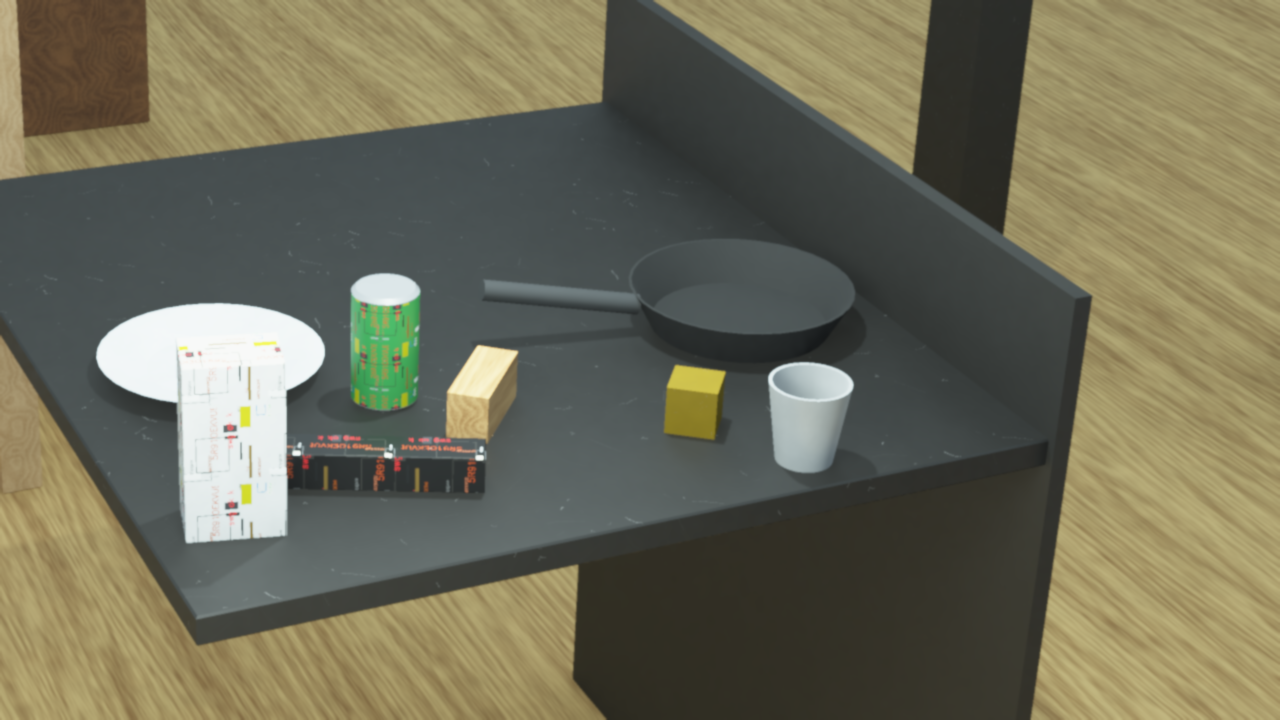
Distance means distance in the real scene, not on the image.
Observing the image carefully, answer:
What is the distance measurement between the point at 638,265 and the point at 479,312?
0.18 meters

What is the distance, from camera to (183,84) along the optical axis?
5801 millimetres

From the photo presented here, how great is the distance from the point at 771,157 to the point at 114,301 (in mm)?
764

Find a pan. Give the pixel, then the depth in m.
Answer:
(716, 298), 2.797 m

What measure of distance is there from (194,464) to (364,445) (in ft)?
0.63

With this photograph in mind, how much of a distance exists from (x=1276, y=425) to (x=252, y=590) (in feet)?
9.11

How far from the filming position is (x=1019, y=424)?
2578 mm

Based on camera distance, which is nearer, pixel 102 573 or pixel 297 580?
pixel 297 580

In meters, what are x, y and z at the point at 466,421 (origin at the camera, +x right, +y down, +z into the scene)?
(-0.166, 0.059, 2.474)

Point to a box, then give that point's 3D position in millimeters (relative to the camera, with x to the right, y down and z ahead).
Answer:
[232, 436], at (-354, 67, 2248)

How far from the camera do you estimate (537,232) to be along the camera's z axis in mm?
2940

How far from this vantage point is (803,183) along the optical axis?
9.536 feet

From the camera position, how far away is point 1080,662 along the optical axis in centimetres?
384.8

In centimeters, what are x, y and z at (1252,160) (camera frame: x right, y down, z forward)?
(136.0, -44.3, 573.9)

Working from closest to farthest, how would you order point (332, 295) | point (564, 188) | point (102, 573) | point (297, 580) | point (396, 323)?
point (297, 580) < point (396, 323) < point (332, 295) < point (564, 188) < point (102, 573)

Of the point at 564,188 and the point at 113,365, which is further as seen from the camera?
the point at 564,188

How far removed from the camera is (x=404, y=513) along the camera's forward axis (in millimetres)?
2353

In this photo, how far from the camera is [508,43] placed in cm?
616.4

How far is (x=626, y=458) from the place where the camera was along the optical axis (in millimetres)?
2470
